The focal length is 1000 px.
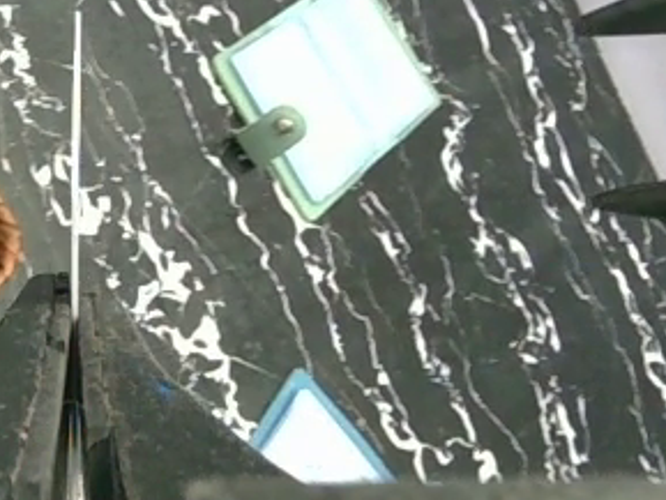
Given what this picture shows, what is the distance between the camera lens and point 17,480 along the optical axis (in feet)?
0.238

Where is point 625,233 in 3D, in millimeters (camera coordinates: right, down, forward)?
(206, -14, 799)

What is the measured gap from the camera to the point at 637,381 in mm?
756

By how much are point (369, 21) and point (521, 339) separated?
0.723 feet

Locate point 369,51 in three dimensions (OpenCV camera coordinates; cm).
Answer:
(2.0, -12.2, 62.6)

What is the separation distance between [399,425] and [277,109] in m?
0.186

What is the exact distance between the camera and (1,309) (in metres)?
0.407

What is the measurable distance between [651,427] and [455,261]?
0.681 feet

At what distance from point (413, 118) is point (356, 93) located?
5.0 centimetres

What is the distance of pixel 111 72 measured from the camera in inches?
19.00

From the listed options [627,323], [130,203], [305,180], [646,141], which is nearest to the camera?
[130,203]

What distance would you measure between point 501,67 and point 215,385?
0.364 m

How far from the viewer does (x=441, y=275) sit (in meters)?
0.631

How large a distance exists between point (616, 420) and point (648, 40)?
30.6 cm

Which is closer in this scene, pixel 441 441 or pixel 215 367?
pixel 215 367

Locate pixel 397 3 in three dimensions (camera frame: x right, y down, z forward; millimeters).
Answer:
(40, -162, 672)

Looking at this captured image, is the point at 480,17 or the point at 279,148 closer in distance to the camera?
the point at 279,148

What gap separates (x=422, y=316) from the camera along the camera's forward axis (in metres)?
0.609

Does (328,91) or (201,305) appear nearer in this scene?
(201,305)

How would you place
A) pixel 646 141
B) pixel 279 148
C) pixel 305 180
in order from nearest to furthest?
pixel 279 148 → pixel 305 180 → pixel 646 141

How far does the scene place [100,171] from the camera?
46.4 cm

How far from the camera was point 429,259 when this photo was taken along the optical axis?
0.627 meters

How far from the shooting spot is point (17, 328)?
113 mm
